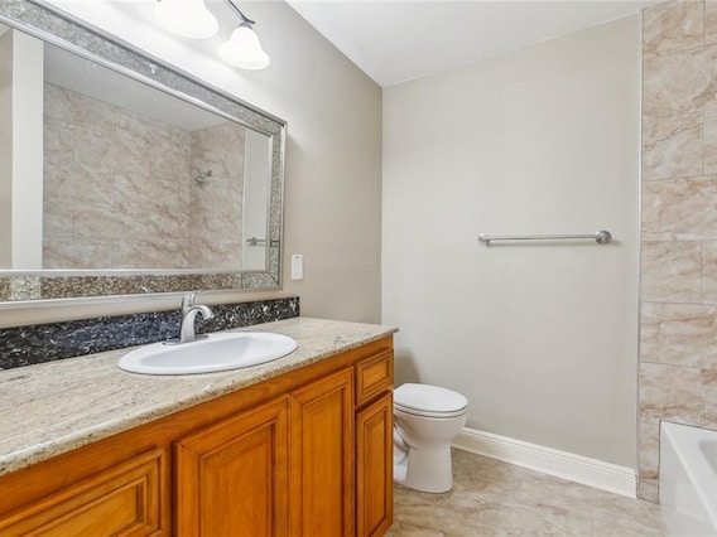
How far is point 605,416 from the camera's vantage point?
1.87 meters

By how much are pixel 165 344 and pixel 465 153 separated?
192 centimetres

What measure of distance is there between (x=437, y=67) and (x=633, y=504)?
2.55 m

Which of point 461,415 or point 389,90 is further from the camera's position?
point 389,90

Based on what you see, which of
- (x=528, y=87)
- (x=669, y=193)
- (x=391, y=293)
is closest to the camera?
(x=669, y=193)

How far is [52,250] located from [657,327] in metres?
2.40

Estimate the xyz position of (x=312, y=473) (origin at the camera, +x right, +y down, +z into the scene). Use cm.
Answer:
(-13, 60, 106)

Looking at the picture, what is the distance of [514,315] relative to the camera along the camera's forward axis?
2.09 metres

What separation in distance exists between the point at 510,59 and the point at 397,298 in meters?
1.57

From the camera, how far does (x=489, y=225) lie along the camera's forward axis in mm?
2162

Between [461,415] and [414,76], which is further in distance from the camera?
[414,76]

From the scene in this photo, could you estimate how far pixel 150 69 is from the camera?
1.19 metres

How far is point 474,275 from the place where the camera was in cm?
221

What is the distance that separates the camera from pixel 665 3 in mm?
1729

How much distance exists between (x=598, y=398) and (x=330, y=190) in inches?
70.0

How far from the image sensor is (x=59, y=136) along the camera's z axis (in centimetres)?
100

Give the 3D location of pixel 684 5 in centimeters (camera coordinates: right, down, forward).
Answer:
(150, -121, 170)

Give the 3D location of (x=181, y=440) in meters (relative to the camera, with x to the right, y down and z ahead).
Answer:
(-0.35, 0.34, 0.72)

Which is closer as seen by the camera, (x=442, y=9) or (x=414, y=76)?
(x=442, y=9)

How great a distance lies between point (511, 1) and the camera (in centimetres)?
174

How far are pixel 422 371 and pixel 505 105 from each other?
169cm

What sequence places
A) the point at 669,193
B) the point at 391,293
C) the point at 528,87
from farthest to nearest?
the point at 391,293 > the point at 528,87 > the point at 669,193

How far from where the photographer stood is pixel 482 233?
217 cm
